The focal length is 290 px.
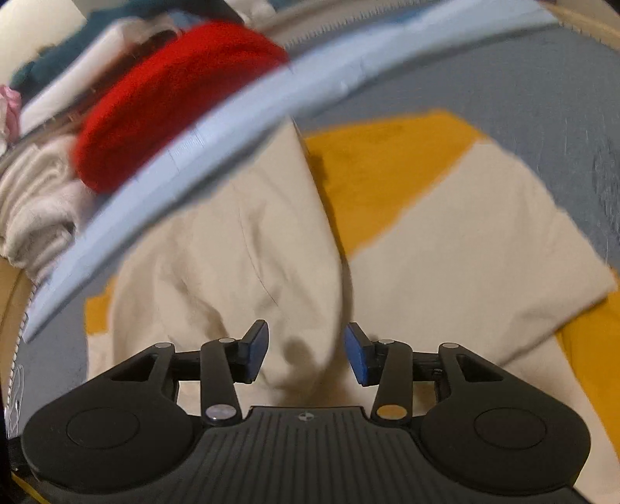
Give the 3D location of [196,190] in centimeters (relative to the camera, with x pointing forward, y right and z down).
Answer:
(47.5, -19.7, -12.1)

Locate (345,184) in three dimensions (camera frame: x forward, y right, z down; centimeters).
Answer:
(26.7, 3.5, -7.0)

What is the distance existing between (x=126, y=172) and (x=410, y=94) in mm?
649

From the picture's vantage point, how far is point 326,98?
442 millimetres

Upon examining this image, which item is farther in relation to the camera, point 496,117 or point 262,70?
point 262,70

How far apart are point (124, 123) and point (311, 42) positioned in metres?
0.659

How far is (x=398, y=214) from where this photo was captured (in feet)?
0.713

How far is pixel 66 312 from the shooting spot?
0.514m

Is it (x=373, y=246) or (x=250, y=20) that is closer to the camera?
(x=373, y=246)

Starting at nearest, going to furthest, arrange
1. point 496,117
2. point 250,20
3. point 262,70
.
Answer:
point 496,117
point 262,70
point 250,20

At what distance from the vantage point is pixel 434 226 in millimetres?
192

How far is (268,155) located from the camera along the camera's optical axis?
1.002ft

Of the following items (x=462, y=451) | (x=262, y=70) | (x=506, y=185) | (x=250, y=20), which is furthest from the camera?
(x=250, y=20)

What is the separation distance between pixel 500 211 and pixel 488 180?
33 mm

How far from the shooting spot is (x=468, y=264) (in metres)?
0.169

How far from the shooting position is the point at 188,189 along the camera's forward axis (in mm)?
479

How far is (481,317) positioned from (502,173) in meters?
0.112

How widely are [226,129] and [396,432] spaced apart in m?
0.544

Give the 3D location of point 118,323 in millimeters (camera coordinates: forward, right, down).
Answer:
(278, -220, 75)

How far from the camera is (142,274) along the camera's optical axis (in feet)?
1.010

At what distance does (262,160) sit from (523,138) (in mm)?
299

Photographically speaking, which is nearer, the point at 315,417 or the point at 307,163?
the point at 315,417

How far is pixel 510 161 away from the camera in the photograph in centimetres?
18.0
